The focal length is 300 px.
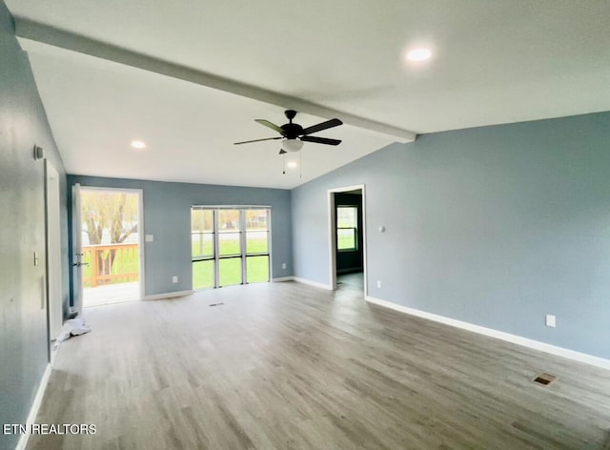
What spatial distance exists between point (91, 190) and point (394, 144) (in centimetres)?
554

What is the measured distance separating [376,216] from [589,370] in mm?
3321

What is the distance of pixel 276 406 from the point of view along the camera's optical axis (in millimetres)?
2426

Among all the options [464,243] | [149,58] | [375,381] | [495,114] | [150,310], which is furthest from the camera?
[150,310]

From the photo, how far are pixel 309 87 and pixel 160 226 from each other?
4.65 metres

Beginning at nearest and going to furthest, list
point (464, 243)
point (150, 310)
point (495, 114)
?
1. point (495, 114)
2. point (464, 243)
3. point (150, 310)

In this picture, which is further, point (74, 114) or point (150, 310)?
point (150, 310)

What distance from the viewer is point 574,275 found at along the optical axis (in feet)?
10.5

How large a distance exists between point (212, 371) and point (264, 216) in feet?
16.2

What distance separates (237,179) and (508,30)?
550cm

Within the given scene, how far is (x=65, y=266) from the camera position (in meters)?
4.73

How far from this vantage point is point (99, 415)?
2340 mm

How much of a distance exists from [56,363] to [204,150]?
322 cm

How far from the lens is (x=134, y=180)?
19.3 feet

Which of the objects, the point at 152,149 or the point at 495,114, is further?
the point at 152,149

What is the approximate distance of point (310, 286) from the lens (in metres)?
7.02

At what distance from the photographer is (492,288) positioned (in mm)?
3855

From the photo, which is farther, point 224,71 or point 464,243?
point 464,243

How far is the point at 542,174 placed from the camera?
3385 mm

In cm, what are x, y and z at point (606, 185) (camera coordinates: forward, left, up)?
(298, -301, 39)

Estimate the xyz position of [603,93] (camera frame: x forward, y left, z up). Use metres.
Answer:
(2.65, -2.65, 1.16)

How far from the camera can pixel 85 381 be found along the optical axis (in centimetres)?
286

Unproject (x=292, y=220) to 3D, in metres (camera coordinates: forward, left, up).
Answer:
(7.91, 0.34, 0.11)
